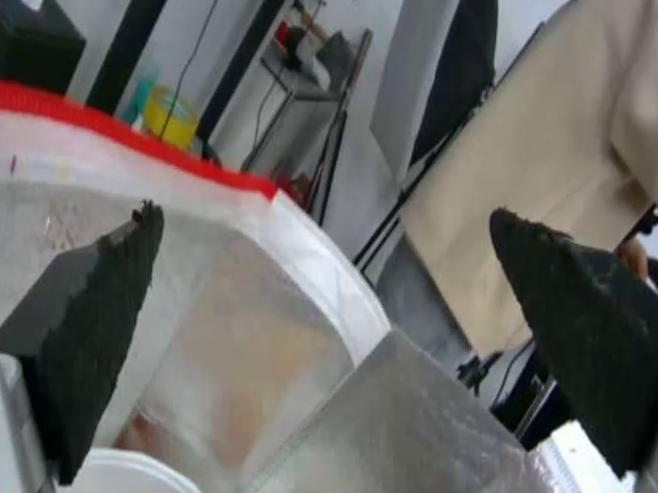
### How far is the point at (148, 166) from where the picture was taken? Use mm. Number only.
188

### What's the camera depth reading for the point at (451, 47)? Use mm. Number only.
1303

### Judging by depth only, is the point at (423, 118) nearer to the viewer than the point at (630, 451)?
no

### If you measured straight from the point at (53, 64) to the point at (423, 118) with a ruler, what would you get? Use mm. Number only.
1107

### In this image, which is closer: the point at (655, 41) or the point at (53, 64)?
point at (53, 64)

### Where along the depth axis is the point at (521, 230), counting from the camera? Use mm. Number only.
120

